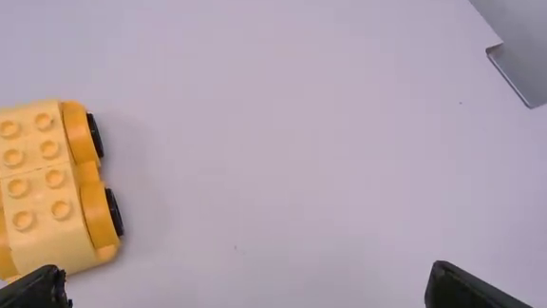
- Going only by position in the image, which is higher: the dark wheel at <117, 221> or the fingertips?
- The dark wheel at <117, 221> is higher in the image.
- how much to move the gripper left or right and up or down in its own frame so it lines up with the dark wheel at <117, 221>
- In the end effector's frame, pointing the fingers straight at the dark wheel at <117, 221> calls for a shift of 66 mm to the left and 43 mm down.
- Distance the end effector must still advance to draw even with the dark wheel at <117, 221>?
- Ignoring sideways offset, the dark wheel at <117, 221> is ahead of the fingertips along the gripper's axis by 84 mm.
